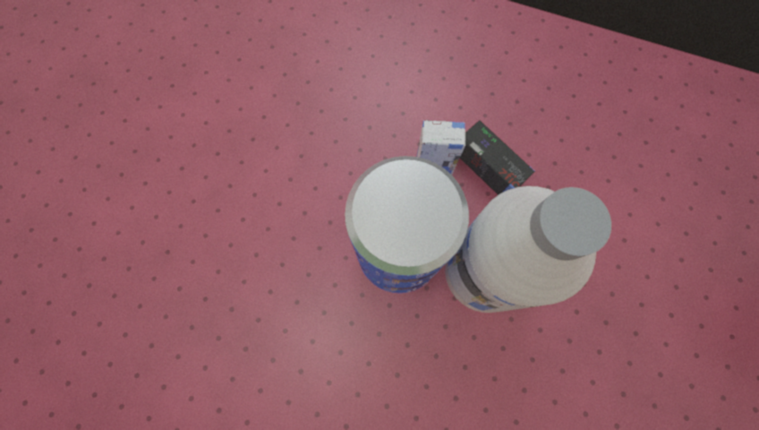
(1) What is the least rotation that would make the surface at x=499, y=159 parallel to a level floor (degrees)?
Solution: 0
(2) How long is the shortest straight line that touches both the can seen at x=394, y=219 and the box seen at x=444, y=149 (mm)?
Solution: 29
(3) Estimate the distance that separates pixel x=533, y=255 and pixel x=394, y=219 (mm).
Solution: 70
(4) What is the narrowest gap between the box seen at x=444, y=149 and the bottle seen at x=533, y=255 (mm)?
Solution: 46
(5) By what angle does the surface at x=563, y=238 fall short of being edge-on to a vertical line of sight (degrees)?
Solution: 90
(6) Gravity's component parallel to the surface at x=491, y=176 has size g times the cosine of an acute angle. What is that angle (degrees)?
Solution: 0
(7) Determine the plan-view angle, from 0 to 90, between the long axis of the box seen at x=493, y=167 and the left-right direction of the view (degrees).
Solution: 48
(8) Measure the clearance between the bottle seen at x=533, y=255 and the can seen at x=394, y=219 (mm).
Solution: 5
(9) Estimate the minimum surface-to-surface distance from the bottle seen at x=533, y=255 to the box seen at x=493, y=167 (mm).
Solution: 28
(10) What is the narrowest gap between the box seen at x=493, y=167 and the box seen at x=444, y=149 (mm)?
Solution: 10
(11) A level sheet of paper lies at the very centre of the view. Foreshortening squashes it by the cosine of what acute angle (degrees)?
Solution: 15
